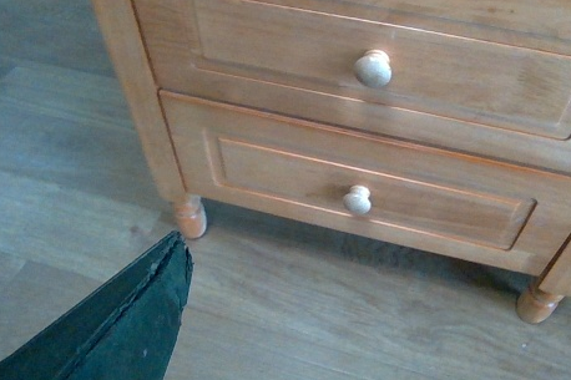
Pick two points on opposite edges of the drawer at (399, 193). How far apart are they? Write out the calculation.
Actual size ≈ 36.8 cm
Edges: (174, 146), (569, 229)
Size in the image = √((569 − 174)² + (229 − 146)²) = 404 px
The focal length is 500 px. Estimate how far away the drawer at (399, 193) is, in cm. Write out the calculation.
Distance = focal length × actual size ÷ size in the image = 500 × 36.8 ÷ 404 = 45.5 cm
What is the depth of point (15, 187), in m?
0.673
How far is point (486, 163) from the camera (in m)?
0.391
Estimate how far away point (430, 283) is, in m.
0.592
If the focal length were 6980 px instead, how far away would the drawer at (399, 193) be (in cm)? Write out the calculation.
Distance = focal length × actual size ÷ size in the image = 6980 × 36.8 ÷ 404 = 635.8 cm
